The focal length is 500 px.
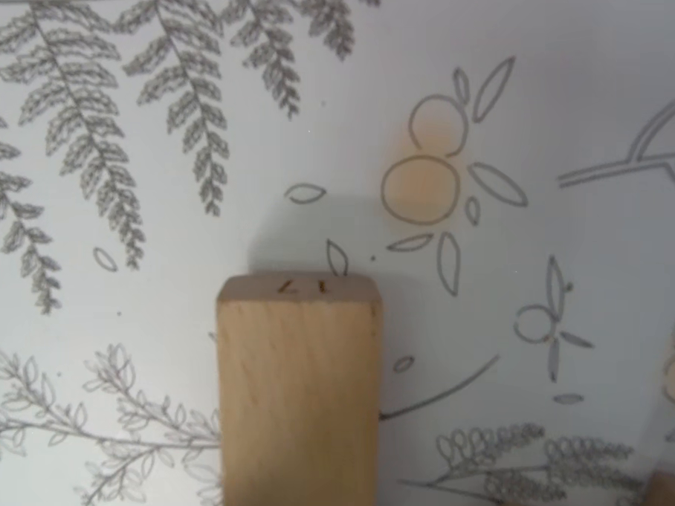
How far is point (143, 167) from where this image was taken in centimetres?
8.8

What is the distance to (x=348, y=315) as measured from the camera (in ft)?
0.255

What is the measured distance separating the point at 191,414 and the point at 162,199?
41 mm

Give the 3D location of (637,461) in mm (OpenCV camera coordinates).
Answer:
(56, 37, 100)

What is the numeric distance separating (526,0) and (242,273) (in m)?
0.064

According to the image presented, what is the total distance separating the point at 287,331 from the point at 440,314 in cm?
3.1

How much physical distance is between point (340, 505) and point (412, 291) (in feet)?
0.120

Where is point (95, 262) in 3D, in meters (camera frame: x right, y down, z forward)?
(-0.047, 0.002, 0.092)

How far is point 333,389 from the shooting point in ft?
0.262

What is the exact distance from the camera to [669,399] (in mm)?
98

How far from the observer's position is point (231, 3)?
8.3 centimetres

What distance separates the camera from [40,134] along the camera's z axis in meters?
0.087

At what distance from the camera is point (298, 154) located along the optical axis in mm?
88

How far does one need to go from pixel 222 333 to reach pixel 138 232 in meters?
0.028

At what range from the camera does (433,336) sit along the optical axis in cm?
9.5

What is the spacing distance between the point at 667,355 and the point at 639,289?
1.3 centimetres

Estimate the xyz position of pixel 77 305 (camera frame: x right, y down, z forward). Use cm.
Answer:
(-5.1, 1.0, 9.4)

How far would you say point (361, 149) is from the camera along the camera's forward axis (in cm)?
8.8
